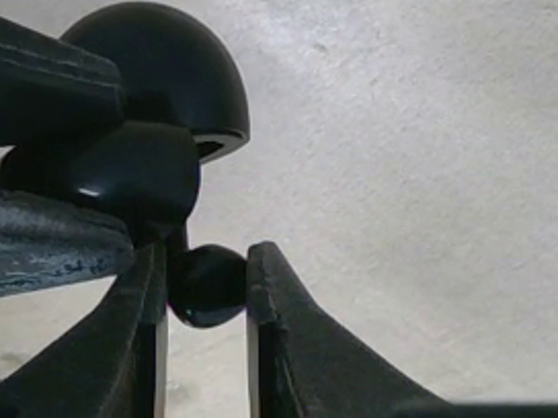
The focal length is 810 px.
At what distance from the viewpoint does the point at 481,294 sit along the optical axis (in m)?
0.255

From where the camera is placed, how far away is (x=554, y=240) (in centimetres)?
24.0

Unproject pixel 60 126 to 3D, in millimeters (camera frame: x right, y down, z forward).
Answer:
(-33, -12, 117)

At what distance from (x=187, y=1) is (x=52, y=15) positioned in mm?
39

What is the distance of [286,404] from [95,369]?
0.021m

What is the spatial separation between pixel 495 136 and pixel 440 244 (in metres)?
0.040

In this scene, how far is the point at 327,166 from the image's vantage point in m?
0.236

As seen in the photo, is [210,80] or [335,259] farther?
[335,259]

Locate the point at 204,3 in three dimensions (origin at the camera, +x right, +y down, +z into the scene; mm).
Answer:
(-20, -55, 210)

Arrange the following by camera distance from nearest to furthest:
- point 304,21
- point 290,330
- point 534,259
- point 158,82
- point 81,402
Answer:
point 81,402
point 290,330
point 158,82
point 304,21
point 534,259

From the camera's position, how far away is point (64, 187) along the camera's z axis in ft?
0.373

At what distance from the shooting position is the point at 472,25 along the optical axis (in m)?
0.205

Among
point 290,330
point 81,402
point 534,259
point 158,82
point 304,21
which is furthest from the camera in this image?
point 534,259

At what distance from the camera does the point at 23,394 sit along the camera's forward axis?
7.7 centimetres

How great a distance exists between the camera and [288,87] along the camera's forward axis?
0.728 ft

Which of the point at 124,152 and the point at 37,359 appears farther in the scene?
the point at 124,152

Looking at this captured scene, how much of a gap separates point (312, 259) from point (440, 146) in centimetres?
5.6

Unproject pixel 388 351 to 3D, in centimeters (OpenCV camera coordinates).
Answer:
(3.6, 4.7, 27.5)

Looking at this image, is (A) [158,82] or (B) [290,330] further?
(A) [158,82]

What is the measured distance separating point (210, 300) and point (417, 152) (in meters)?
0.106

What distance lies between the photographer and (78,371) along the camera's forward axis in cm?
8.4

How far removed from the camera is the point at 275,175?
0.239 meters

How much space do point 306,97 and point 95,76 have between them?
111 millimetres
